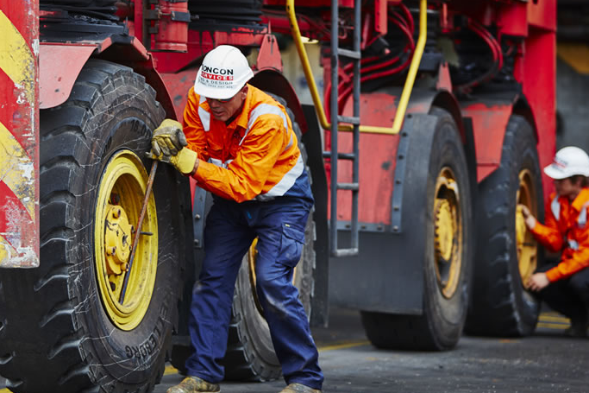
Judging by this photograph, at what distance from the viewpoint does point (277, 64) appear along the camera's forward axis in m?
11.4

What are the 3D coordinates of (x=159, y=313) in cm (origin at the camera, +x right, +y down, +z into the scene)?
(-56, 48, 974)

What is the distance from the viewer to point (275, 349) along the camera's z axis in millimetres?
10412

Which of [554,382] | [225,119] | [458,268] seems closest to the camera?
[225,119]

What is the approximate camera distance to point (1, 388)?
11017 mm

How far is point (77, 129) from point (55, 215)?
0.35m

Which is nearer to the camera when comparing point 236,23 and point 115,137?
point 115,137

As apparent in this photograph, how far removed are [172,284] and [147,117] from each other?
777mm

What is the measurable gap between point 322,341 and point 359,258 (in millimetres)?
1834

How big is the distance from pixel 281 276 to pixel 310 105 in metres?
2.08

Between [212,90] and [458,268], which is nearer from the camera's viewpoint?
[212,90]

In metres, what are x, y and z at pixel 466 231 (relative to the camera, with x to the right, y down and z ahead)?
(1.12, 0.22, 15.35)

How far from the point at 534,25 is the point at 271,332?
7592 mm

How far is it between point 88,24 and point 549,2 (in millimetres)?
9639

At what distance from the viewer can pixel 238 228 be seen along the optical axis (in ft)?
34.3

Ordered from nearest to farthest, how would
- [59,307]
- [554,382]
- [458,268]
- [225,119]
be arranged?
[59,307] → [225,119] → [554,382] → [458,268]

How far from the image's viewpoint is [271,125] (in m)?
9.98

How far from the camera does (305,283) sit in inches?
473

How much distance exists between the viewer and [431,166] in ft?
46.3

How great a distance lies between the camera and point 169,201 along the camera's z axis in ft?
32.6

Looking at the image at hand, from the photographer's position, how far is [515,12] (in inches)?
665

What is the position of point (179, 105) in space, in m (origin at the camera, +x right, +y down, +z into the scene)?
(-0.52, -0.41, 10.75)

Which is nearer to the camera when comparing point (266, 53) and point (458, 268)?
point (266, 53)
